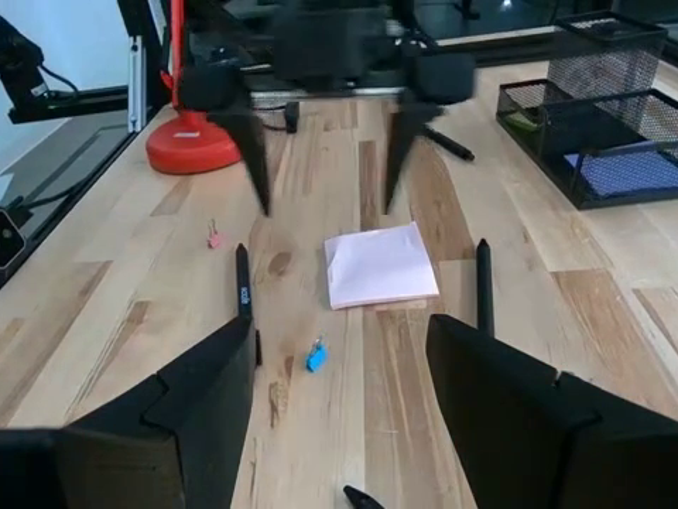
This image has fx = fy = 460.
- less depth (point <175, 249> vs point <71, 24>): Point <175, 249>
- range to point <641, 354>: 27.7 cm
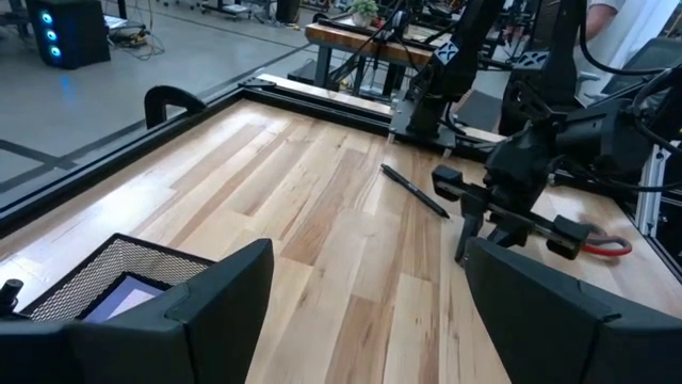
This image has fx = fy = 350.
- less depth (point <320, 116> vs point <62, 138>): Point <320, 116>
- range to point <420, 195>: 50.8 cm
